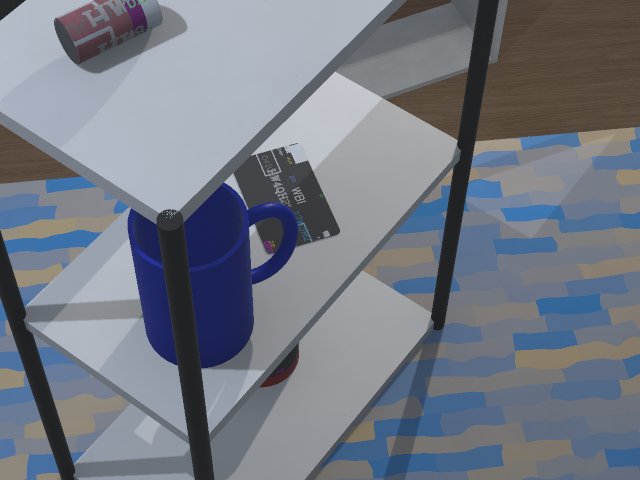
Operator: Determine whether the point at column 542, row 40 is located at a distance greater than 100 cm from the camera. Answer yes or no.
Robot: Yes.
Operator: Is the mug at column 212, row 281 nearer than 30 cm to the camera or not? Answer yes or no.
Robot: No.
Operator: please estimate depth for the card at column 290, row 188
Roughly is fine.
Robot: About 94 cm.
Operator: From this vantage point, how far off is the point at column 507, row 63? Roughly is fine.
Robot: About 251 cm.
Operator: Work out how far the point at column 88, row 479 is from the camera's viewpoint. Roughly is fine.
Robot: About 107 cm.
Operator: distance from camera to the point at column 108, row 401? Roughly is fine.
Robot: About 112 cm.
